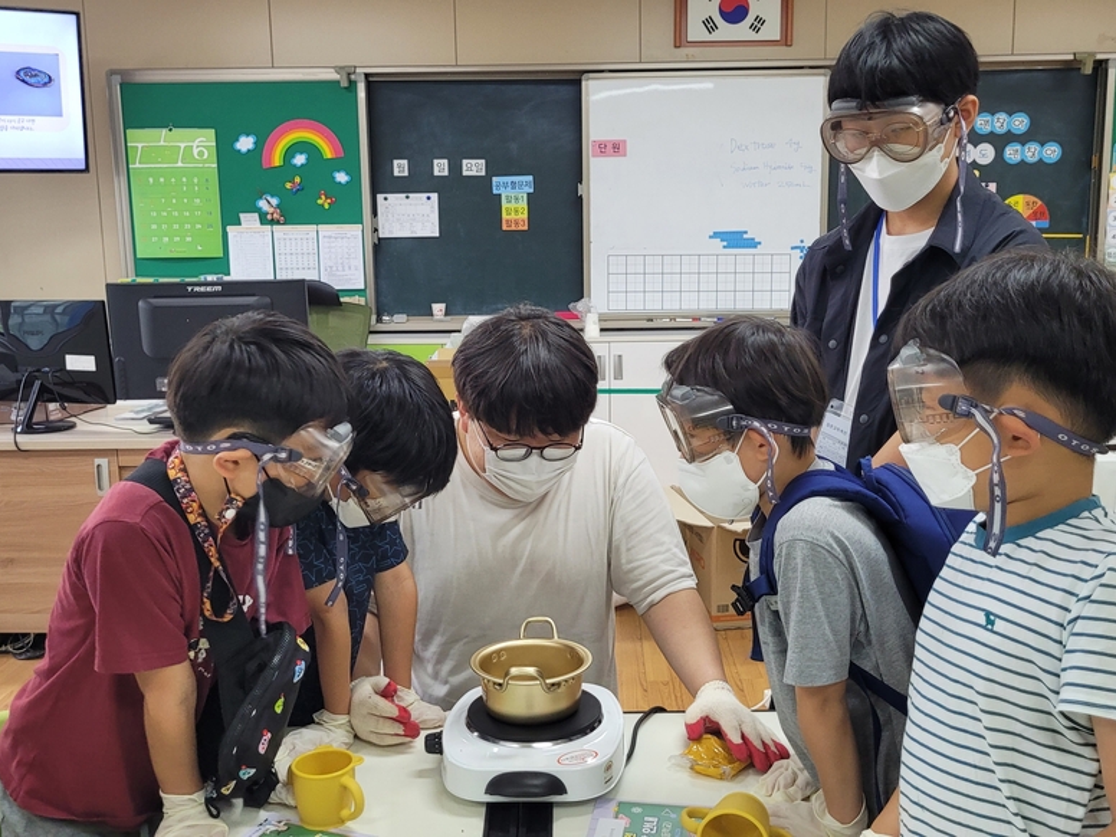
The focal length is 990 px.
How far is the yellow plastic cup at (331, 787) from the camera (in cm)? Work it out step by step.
Edges: (327, 745), (327, 830)
Real size ≈ 9.7 cm
Apparent size = 830 − 745 = 85 px
Depth = focal length × real size / apparent size = 990 × 9.7 / 85 = 113.0 cm
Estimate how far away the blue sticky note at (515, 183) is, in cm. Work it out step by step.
Edges: (491, 185), (533, 184)
Real size ≈ 19.3 cm
Apparent size = √((533 − 491)² + (185 − 184)²) = 42 px
Depth = focal length × real size / apparent size = 990 × 19.3 / 42 = 454.9 cm
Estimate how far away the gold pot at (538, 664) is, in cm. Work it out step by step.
Edges: (470, 663), (591, 663)
Real size ≈ 14.7 cm
Apparent size = 591 − 470 = 121 px
Depth = focal length × real size / apparent size = 990 × 14.7 / 121 = 120.3 cm
